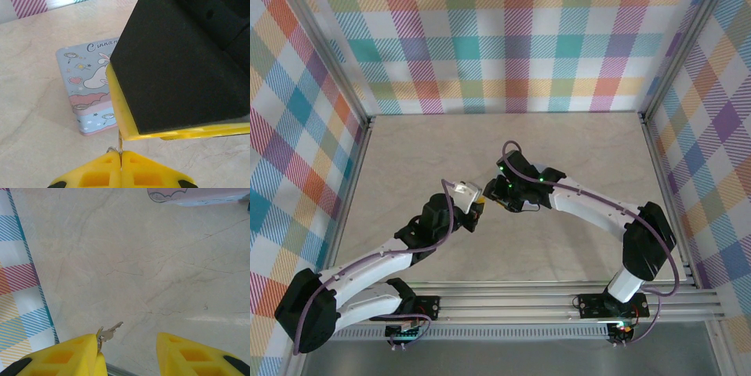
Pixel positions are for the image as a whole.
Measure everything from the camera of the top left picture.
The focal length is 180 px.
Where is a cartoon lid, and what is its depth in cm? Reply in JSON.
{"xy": [88, 94], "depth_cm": 23.0}
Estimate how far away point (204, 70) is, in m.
0.045
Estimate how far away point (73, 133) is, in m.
0.275
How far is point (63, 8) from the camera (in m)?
0.536
